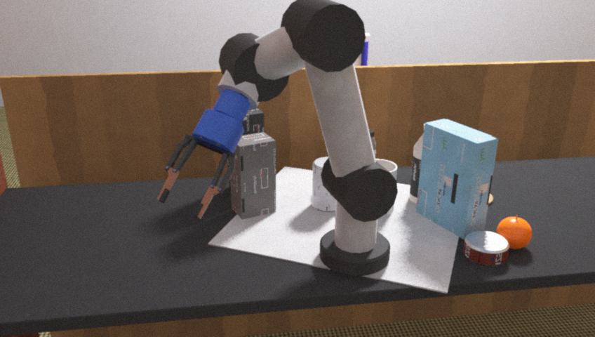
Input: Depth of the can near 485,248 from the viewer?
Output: ~43.2 inches
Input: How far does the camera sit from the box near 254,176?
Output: ~48.8 inches
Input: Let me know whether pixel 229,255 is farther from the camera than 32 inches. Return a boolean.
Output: true
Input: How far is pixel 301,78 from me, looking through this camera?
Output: ~62.1 inches
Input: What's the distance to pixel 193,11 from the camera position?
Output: ~159.8 inches
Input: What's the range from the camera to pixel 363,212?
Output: ~40.1 inches
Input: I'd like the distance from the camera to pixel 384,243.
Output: ~43.4 inches
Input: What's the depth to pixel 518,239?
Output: ~44.5 inches
